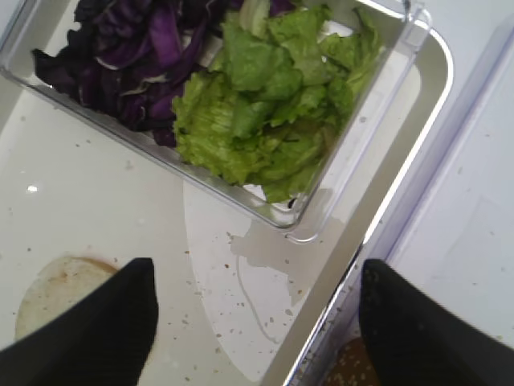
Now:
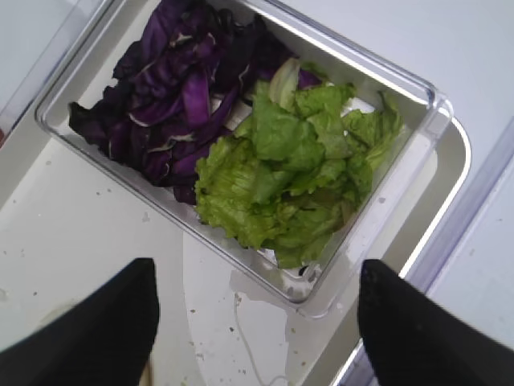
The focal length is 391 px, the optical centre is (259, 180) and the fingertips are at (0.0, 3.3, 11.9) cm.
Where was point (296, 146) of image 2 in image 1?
[272, 73]
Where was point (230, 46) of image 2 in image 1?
out of view
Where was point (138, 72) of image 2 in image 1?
[100, 13]
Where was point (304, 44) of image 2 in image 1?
out of view
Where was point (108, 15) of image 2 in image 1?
out of view
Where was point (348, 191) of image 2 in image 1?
[329, 116]
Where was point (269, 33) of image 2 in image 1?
out of view
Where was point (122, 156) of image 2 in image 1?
[95, 102]
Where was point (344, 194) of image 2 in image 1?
[325, 119]
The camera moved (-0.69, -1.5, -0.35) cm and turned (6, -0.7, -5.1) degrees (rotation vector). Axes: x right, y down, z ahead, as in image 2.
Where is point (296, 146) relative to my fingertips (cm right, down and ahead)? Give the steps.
Same point in image 1: (272, 73)
Lens distortion: small
Without the rotation = (272, 73) rotated by (-6, 0.7, 5.1) degrees = (284, 118)
Parallax in y = 118 - 146 = -28 px
Pixels from centre = 118 - 180 = -62 px
Depth = (focal length * move down - pixels from centre * move ahead) / parallax = (391 * (-1.5) - (-62) * (-0.35)) / (-28) = (-586.5 - 21.7) / (-28) = -608.2 / (-28) = 21.7 cm
Right of the camera = (x - centre x) * depth / focal length = (296 - 259) * 21.7 / 391 = 2.1 cm
Down from the camera = (y - centre y) * depth / focal length = (146 - 180) * 21.7 / 391 = -1.9 cm
Offset = (right, down, depth) - fingertips = (2.1, -1.9, 21.7) - (0.0, 3.3, 11.9) = (2.1, -5.2, 9.8) cm
Between the fingers? no
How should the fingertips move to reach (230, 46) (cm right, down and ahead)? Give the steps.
Same point in image 1: out of view, so can't triangulate
Estimated depth: about 24.7 cm
Right of the camera = (x - centre x) * depth / focal length = (230 - 259) * 24.7 / 391 = -1.8 cm
Down from the camera = (y - centre y) * depth / focal length = (46 - 180) * 24.7 / 391 = -8.5 cm
Offset = (right, down, depth) - fingertips = (-1.8, -8.5, 24.7) - (0.0, 3.3, 11.9) = (-1.8, -11.8, 12.8) cm
Between the fingers? no
